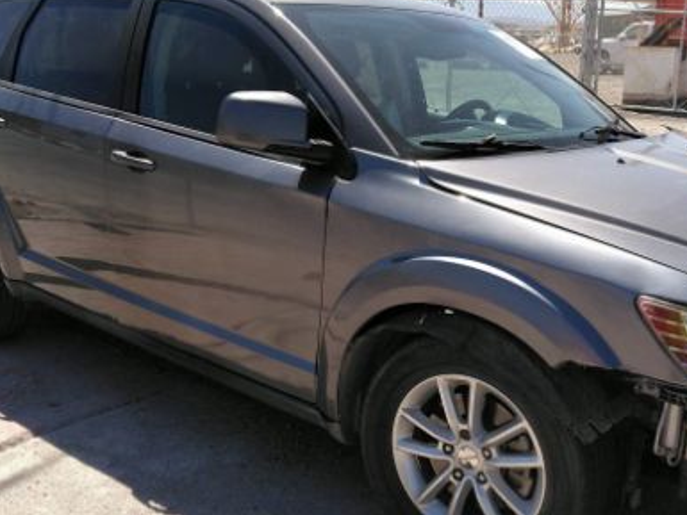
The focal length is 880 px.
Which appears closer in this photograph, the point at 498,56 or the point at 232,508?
the point at 232,508

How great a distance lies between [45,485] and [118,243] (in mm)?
973

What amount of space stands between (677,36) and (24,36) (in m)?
15.9

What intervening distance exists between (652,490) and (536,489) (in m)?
0.67

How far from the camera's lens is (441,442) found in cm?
270

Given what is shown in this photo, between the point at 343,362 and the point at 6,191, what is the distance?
2.20m

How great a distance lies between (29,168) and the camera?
161 inches

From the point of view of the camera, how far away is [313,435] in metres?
3.72

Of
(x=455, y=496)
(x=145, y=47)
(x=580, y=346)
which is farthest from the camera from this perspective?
(x=145, y=47)

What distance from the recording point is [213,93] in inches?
133

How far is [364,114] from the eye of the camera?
2.93 meters

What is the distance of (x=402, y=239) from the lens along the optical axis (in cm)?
267

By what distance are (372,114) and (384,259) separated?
532 millimetres

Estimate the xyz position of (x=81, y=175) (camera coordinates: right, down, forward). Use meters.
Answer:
(-1.09, -0.34, 3.80)

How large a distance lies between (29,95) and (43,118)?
0.23 meters

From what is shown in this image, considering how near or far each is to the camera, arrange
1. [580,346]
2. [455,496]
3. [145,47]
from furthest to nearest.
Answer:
[145,47] → [455,496] → [580,346]

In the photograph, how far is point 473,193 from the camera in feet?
8.63

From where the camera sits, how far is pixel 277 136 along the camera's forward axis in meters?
2.84

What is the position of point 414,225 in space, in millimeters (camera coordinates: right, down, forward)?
(216, -97, 2642)

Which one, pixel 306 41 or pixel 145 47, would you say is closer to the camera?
pixel 306 41

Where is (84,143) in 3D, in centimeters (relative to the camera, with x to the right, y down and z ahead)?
(-106, -47, 375)

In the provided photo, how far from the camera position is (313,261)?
2936 mm

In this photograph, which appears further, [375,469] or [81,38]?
[81,38]
